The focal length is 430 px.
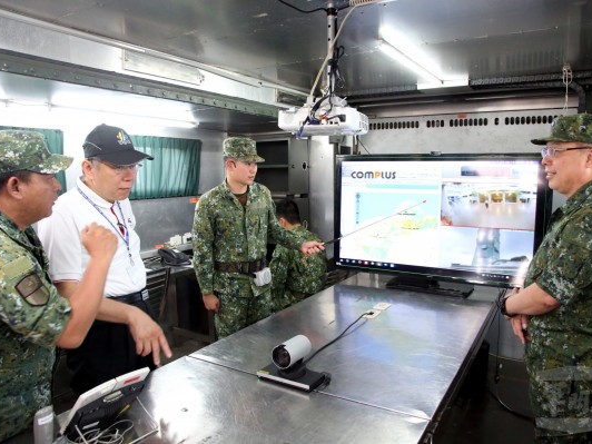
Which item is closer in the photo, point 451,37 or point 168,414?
point 168,414

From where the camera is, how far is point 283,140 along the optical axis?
402 cm

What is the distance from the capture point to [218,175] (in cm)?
454

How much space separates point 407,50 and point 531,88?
114 cm

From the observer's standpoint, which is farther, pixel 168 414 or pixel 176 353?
pixel 176 353

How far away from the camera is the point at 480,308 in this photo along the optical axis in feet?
7.41

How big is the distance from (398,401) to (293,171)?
2.81 m

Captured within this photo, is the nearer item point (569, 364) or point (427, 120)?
point (569, 364)

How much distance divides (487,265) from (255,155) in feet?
5.02

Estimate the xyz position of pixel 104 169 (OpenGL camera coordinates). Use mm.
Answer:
(-843, 230, -1928)

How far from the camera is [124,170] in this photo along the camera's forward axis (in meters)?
1.95

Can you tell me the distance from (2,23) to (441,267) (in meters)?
2.45

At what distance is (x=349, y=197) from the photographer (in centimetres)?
279

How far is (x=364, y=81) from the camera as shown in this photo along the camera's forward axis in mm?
3214

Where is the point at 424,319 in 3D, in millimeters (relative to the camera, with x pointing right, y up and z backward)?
(625, -476, -2097)

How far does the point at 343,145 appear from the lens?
3775mm

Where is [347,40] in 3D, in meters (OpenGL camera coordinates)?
(0.27, 0.93, -2.23)

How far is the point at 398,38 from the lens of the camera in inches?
86.7

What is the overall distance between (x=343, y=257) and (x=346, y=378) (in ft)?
4.45

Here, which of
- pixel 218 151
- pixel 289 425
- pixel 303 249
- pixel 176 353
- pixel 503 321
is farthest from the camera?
pixel 218 151

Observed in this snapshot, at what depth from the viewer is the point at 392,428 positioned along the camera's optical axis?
1.20m

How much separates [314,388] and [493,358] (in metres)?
2.43

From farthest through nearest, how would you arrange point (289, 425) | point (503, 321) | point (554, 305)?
point (503, 321), point (554, 305), point (289, 425)
